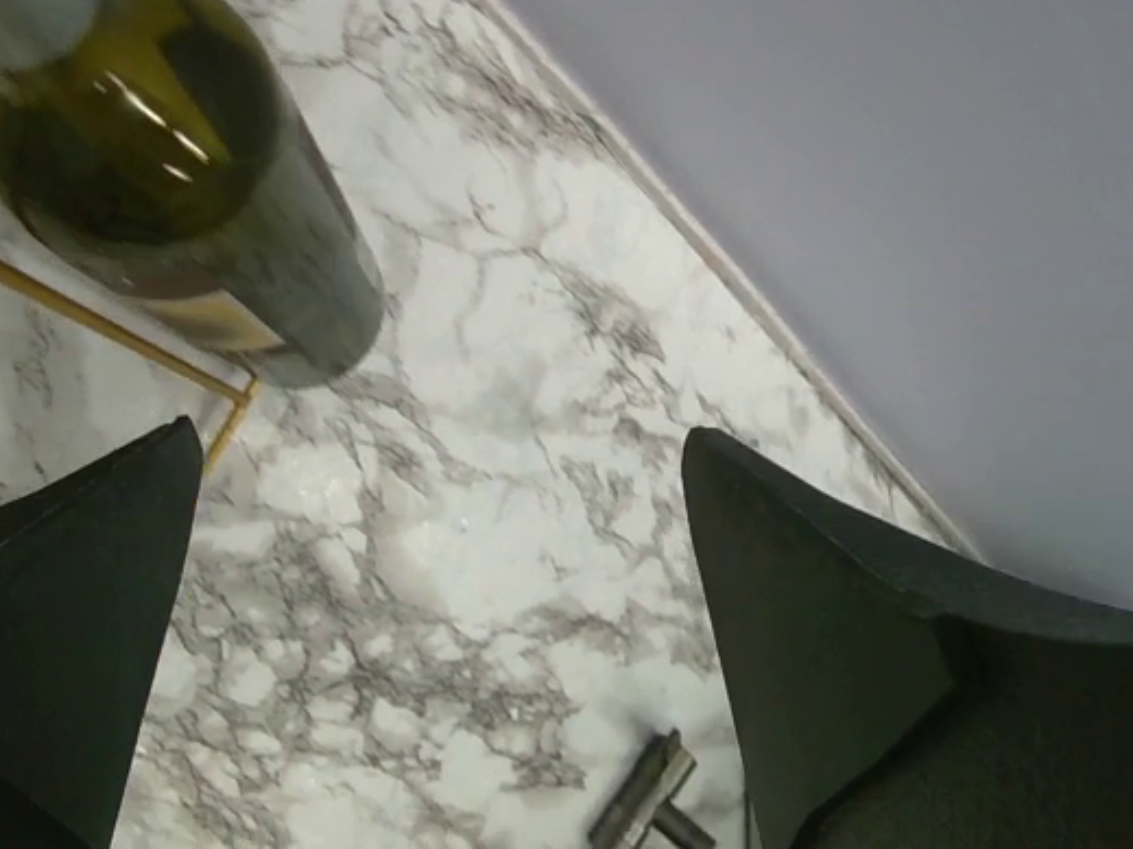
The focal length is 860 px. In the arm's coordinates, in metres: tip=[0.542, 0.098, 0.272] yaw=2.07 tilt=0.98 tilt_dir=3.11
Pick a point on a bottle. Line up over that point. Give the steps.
Bottle: at (134, 127)
Spot straight below the gripper: (92, 347)
Error right in the image ~ -0.032 m (as if seen from straight overhead; perspective puts the point's pixel right of the landing spot)
Error up in the image ~ 0.061 m
Image right, in the arm's axes = (cos(yaw), sin(yaw)) = (cos(2.07), sin(2.07)) = (-0.479, 0.878)
Image up, in the arm's axes = (-sin(yaw), cos(yaw)) = (-0.878, -0.479)
Move = error right * image right + error up * image up = -0.032 * (-0.479, 0.878) + 0.061 * (-0.878, -0.479) = (-0.038, -0.057) m
Goal = tip + move = (0.542, 0.098) + (-0.038, -0.057) = (0.504, 0.041) m
Distance to move = sqrt((-0.038)**2 + (-0.057)**2) = 0.069 m
Lined up to begin with (within 0.02 m)? 0.069 >= 0.02, so no
